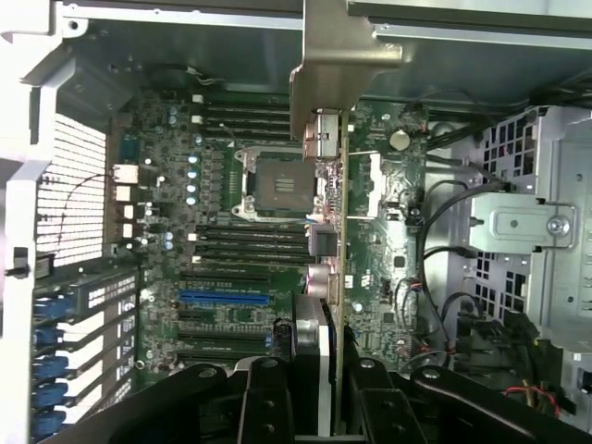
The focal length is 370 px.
Prompt: Which is at a greater distance from the camera, the point at (363, 201) or the point at (74, 400)?
Response: The point at (363, 201) sits farther back.

Prompt: I want to know how far the motherboard @ (232, 185) is from the cpu socket @ (278, 180).
Response: 4.7 centimeters or so.

Prompt: How distant is the point at (363, 201) from the point at (217, 46)?
Response: Approximately 19.5 centimeters.

Prompt: Out of the cpu socket @ (278, 180) and the point at (35, 27), which is closer in?
Response: It's the point at (35, 27).

